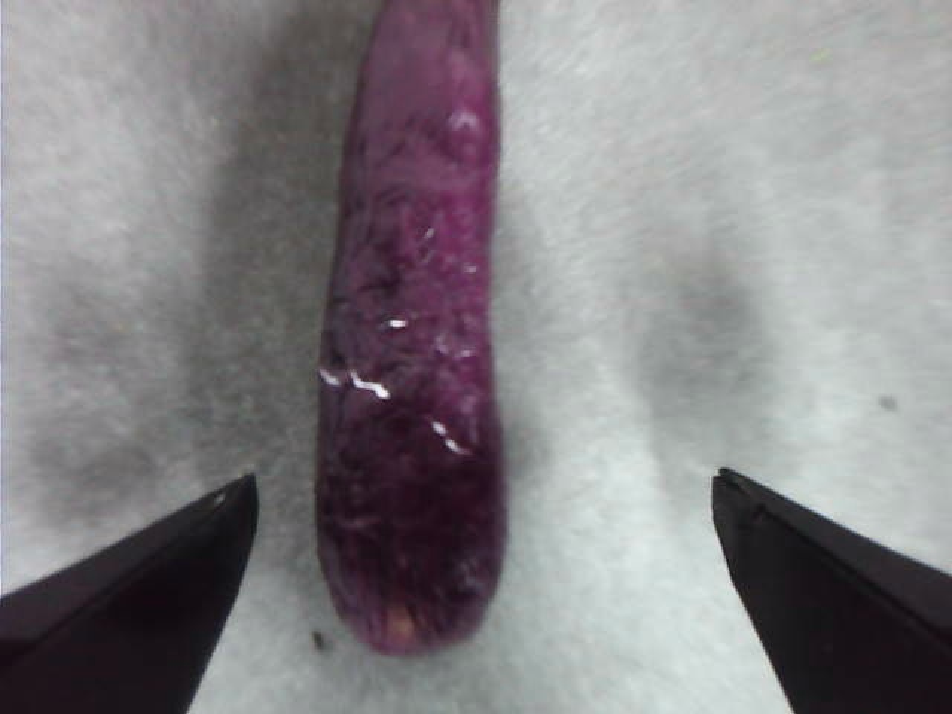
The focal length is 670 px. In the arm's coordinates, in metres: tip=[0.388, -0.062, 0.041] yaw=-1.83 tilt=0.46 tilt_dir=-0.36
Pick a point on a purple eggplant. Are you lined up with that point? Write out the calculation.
Purple eggplant: pixel (411, 487)
Where the gripper would land: (486, 494)
Error right in the image ~ -0.014 m
Error up in the image ~ 0.002 m
Image right, in the arm's axes = (cos(yaw), sin(yaw)) = (cos(-1.83), sin(-1.83)) = (-0.256, -0.967)
Image up, in the arm's axes = (-sin(yaw), cos(yaw)) = (0.967, -0.256)
Move = error right * image right + error up * image up = -0.014 * (-0.256, -0.967) + 0.002 * (0.967, -0.256) = (0.006, 0.013) m
New position = tip + move = (0.388, -0.062) + (0.006, 0.013) = (0.394, -0.049) m
Distance to move = sqrt(0.006**2 + 0.013**2) = 0.014 m
Lined up (within 0.02 m)? 0.014 < 0.02, so yes
